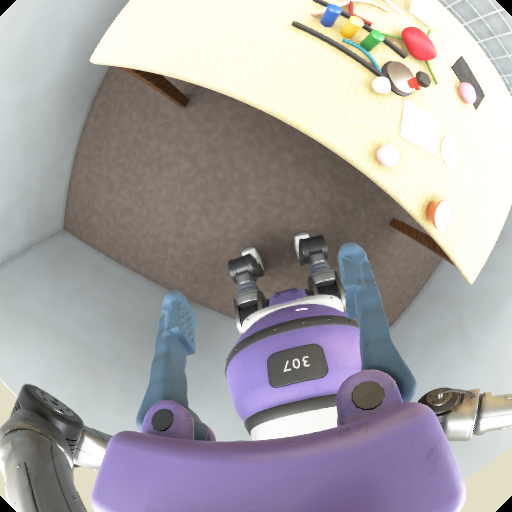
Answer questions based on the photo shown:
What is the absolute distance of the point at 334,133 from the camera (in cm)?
41.7

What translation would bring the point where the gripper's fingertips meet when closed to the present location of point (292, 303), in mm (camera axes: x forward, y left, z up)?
(594, -126, -149)

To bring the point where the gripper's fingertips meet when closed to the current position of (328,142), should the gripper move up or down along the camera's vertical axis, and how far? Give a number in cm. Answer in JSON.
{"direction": "up", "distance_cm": 28.7}

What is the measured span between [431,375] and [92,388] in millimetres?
2088

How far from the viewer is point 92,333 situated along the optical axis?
0.831 metres

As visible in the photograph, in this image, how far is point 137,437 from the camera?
0.036 m

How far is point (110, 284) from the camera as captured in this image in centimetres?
117.9

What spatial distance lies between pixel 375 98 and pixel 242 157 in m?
0.847

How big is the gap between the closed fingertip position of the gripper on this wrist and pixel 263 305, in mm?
744

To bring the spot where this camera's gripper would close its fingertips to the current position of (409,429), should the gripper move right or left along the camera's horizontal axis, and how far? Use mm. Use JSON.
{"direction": "right", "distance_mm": 25}

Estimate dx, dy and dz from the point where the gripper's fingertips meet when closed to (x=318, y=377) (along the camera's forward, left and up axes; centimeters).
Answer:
(19.5, -11.0, -20.2)

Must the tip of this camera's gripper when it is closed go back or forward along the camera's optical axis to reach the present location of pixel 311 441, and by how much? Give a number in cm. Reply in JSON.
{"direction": "back", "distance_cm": 10.5}

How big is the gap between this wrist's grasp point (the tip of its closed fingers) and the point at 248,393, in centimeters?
34.9

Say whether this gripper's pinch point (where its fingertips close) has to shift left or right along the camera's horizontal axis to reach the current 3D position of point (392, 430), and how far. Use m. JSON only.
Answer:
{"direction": "right", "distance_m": 0.022}

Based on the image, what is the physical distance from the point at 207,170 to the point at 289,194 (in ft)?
1.642

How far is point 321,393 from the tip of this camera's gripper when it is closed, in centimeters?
30.4

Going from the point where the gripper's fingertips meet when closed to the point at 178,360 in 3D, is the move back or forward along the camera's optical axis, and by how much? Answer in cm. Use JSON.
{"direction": "back", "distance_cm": 4.2}

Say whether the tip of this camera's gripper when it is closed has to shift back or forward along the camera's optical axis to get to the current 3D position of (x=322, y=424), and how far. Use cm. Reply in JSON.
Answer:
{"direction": "forward", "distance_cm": 12.6}

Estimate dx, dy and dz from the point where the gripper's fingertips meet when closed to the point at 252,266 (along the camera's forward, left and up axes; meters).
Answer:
(0.827, 0.020, -0.028)

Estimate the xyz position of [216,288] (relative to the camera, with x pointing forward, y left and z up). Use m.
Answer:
(1.456, 0.278, -0.228)
